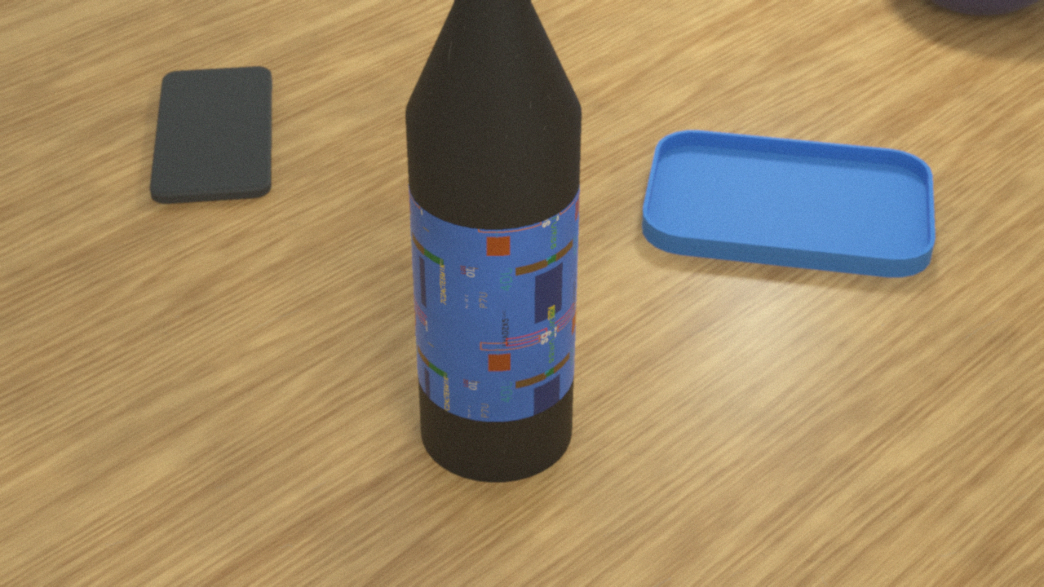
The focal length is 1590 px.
Prompt: Depth estimate for the tray near 790,203, please.
(a) 63.8 inches
(b) 37.4 inches
Response: (b) 37.4 inches

Prompt: Quick one: depth of the phone near 213,135?
(a) 15.7 inches
(b) 9.9 inches
(c) 24.8 inches
(d) 39.3 inches
Response: (d) 39.3 inches

Prompt: If I'm looking through this camera, how far away is the point at 241,80?
(a) 7.1 inches
(b) 12.7 inches
(c) 41.5 inches
(d) 23.0 inches
Response: (c) 41.5 inches

Prompt: Nearer to camera: the point at 157,139, or the point at 430,275?
(a) the point at 430,275
(b) the point at 157,139
Response: (a) the point at 430,275

Prompt: In three-dimensional space, how far apart are the phone near 213,135 and the tray near 790,203?
(a) 14.2 inches
(b) 3.7 inches
(c) 7.2 inches
(d) 1.9 inches
Response: (a) 14.2 inches

Prompt: Can you measure the point at 21,55 to the point at 570,125?
(a) 42.3 inches
(b) 22.4 inches
Response: (b) 22.4 inches

Prompt: Taking depth into account, what's the distance between the point at 157,139 and the point at 362,28?
(a) 7.8 inches
(b) 2.5 inches
(c) 13.7 inches
(d) 4.4 inches
Response: (a) 7.8 inches

